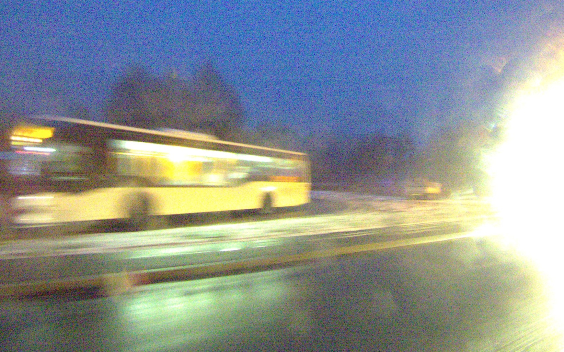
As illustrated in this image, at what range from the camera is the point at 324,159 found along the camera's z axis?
41767 millimetres

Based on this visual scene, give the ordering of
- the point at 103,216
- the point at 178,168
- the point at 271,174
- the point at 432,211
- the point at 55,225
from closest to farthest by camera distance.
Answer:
1. the point at 55,225
2. the point at 103,216
3. the point at 178,168
4. the point at 432,211
5. the point at 271,174

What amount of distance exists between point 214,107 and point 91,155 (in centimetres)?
1126

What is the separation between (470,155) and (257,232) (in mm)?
34182

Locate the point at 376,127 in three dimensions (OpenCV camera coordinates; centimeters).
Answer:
(1515, -755, 5165)

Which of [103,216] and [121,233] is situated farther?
[103,216]

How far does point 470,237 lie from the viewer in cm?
842

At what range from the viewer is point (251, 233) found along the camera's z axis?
7.66m

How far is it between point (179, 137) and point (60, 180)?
3.86 m

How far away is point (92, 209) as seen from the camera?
879 cm

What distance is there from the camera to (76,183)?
8.53 m

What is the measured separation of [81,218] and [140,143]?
106 inches

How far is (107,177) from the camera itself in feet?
29.8

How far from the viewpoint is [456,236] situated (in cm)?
858

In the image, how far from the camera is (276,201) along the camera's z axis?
1515 cm

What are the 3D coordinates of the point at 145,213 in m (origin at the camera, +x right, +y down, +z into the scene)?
(-4.34, 1.13, 10.08)

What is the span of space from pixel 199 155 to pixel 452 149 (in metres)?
30.2

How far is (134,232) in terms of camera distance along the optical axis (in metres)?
7.48

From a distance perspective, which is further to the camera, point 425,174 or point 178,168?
point 425,174

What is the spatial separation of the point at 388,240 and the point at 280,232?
2.61 meters

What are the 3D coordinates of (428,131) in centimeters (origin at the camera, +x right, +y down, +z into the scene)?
(2238, -649, 4911)

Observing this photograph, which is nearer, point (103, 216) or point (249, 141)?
point (103, 216)

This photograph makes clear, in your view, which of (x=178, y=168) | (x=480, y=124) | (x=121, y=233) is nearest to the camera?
(x=121, y=233)
